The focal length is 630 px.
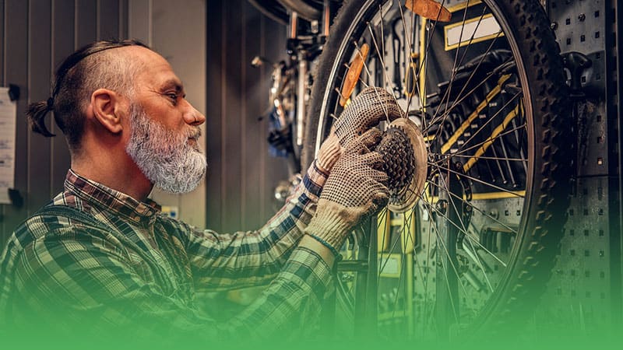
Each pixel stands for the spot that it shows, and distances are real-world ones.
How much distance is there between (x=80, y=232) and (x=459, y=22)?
118 cm

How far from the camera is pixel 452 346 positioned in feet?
4.00

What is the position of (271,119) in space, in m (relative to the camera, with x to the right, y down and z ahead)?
(-0.21, -0.29, 3.28)

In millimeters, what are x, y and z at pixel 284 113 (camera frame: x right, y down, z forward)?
(-130, -295, 3025)

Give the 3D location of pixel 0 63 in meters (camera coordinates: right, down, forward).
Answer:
(-1.29, -0.46, 2.60)

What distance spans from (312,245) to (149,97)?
1.46ft

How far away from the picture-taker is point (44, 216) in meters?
1.07

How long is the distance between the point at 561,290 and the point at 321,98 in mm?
784

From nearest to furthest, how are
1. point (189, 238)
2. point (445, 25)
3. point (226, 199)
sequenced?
point (189, 238)
point (445, 25)
point (226, 199)

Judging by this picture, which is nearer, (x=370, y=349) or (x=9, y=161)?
(x=370, y=349)

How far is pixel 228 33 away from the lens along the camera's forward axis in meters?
3.42

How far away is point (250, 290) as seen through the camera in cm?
302

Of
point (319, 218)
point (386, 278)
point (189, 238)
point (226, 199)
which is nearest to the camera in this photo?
point (319, 218)

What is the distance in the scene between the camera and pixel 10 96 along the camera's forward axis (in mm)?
2605

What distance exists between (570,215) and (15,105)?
7.28ft

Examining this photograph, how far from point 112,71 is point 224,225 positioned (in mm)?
2199

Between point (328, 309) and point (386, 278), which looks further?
point (386, 278)

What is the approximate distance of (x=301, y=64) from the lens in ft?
8.87

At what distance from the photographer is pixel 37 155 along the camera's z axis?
2678 mm

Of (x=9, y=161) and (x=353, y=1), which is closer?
(x=353, y=1)

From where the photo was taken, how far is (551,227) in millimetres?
1119

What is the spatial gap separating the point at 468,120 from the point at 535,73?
0.46 m

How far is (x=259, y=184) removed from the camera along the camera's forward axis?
140 inches
